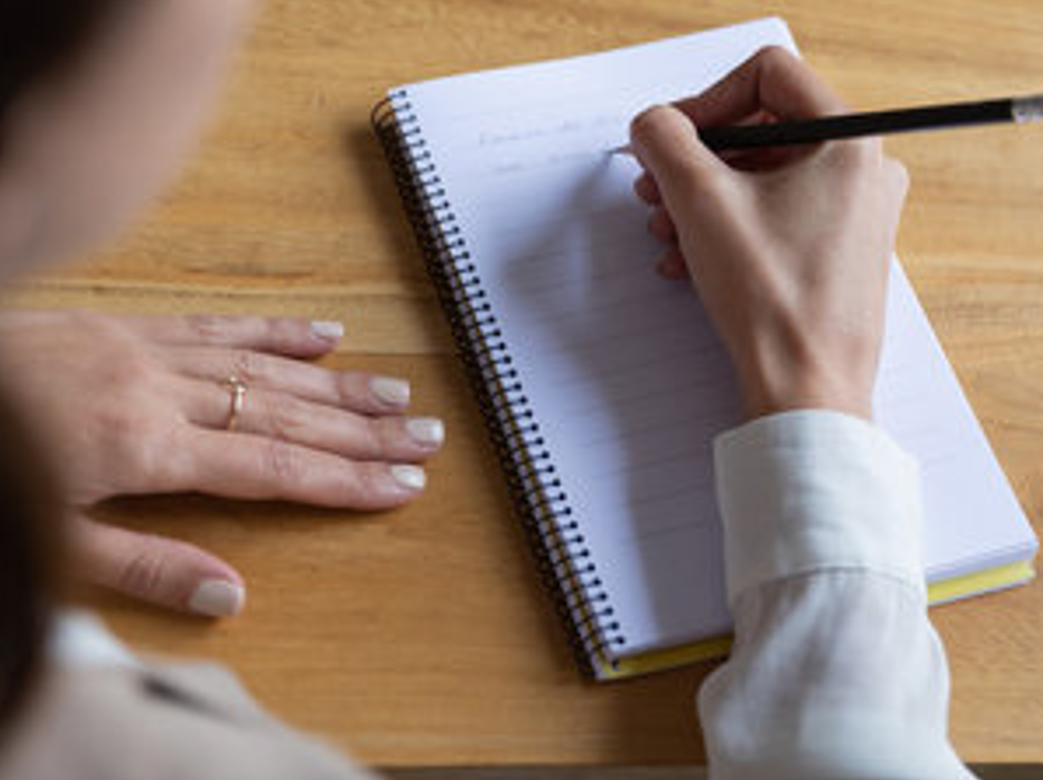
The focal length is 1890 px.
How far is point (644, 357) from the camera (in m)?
0.834
